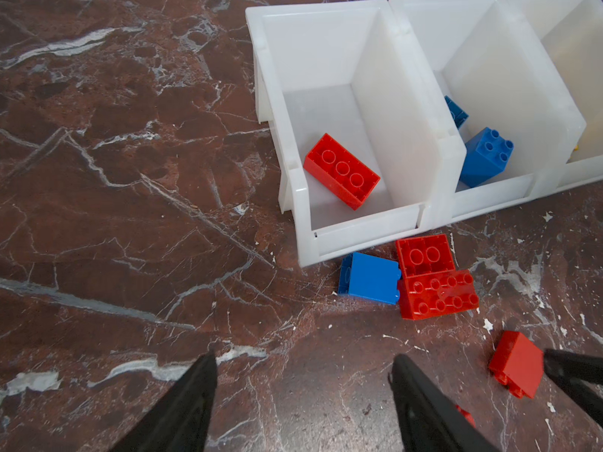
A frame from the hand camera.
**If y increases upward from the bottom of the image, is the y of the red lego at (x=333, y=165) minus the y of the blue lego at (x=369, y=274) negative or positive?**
Positive.

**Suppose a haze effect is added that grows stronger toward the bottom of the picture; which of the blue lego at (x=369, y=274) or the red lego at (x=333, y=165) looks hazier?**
The blue lego.

